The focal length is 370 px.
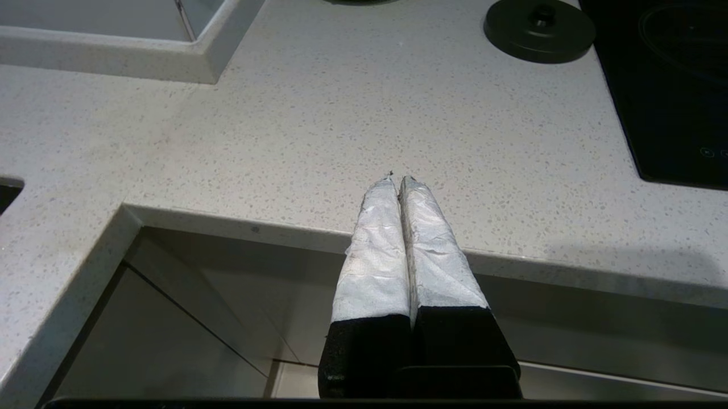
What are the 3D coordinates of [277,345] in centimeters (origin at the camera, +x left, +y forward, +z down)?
(19.7, 84.8, 31.0)

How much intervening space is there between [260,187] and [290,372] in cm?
89.1

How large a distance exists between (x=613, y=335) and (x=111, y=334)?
1.934ft

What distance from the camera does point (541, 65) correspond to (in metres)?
0.458

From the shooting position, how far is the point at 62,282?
0.303 meters

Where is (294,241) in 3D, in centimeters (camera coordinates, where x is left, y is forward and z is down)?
(6.5, 34.9, 2.9)

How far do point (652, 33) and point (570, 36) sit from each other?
123 mm

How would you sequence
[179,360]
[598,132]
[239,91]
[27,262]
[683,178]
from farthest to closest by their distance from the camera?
1. [179,360]
2. [239,91]
3. [598,132]
4. [683,178]
5. [27,262]

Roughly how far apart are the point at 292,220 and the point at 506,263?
0.193 m

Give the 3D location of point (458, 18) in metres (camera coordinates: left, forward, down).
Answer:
(-0.133, 0.519, -0.271)

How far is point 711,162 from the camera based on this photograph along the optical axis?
363 mm

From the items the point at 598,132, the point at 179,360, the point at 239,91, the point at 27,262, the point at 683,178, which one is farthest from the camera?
the point at 179,360

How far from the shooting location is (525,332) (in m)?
0.515

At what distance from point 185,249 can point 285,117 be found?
0.207 meters

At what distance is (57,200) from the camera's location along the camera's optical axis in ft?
1.143

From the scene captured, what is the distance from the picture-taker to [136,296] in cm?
41.6

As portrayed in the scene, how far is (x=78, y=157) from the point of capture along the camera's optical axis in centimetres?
37.8

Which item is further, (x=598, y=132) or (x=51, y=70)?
(x=51, y=70)

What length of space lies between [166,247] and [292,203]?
210mm

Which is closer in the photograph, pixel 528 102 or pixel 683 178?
pixel 683 178

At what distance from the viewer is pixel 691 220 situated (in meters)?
0.332

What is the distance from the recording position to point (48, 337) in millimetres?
292

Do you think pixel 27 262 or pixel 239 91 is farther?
pixel 239 91
